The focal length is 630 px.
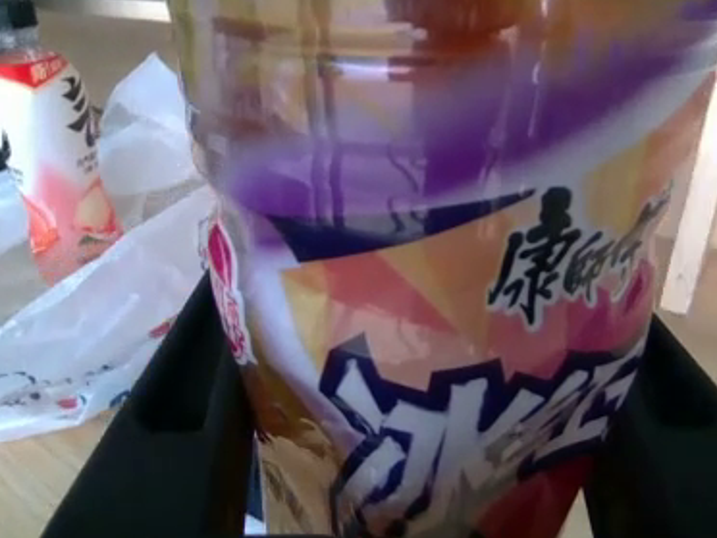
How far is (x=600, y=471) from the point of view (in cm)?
8.8

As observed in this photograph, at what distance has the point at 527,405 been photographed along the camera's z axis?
0.07 metres

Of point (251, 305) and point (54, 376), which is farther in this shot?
point (54, 376)

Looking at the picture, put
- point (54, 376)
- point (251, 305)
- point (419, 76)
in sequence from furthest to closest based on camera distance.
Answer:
1. point (54, 376)
2. point (251, 305)
3. point (419, 76)

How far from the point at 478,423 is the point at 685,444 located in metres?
0.03

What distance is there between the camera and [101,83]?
820 millimetres

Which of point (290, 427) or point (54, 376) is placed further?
point (54, 376)

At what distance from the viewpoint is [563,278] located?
66 mm

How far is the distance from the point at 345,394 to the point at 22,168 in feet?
1.37

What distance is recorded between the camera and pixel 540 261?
0.06m

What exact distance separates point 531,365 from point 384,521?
30 millimetres

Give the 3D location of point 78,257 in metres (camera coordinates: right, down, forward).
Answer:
(-0.202, -0.008, 0.456)

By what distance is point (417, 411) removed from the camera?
0.236 ft

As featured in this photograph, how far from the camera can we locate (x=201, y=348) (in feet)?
0.32

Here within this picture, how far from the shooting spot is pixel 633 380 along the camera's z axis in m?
0.09

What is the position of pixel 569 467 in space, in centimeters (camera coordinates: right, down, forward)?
(2.8, 2.7, 8.5)

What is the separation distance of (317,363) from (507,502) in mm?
33

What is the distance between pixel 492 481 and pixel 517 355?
2.0 centimetres

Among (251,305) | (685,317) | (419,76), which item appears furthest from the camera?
(685,317)

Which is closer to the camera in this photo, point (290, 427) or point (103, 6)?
point (290, 427)

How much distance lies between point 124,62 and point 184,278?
19.00 inches

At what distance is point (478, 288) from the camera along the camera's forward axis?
0.06 m

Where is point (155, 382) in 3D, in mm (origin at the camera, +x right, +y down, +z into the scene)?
(-28, 16, 89)
